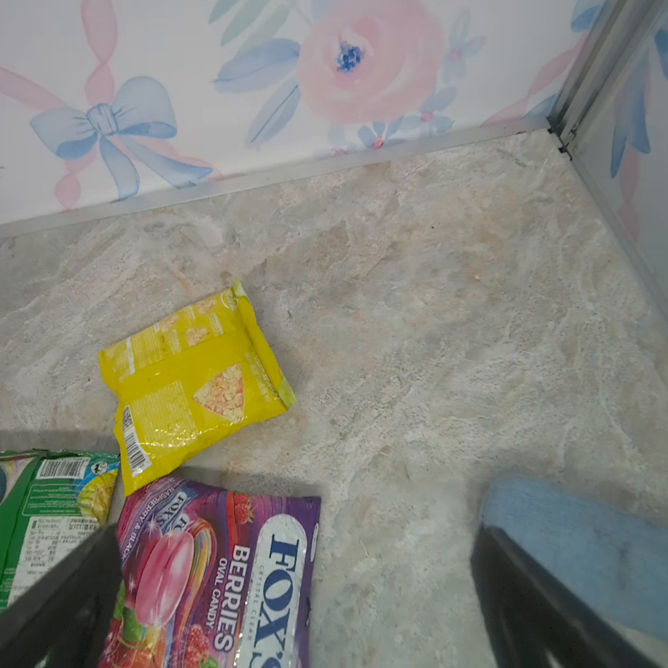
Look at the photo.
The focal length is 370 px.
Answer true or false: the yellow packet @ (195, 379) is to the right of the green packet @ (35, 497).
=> true
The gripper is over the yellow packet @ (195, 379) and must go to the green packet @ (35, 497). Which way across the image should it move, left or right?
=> left
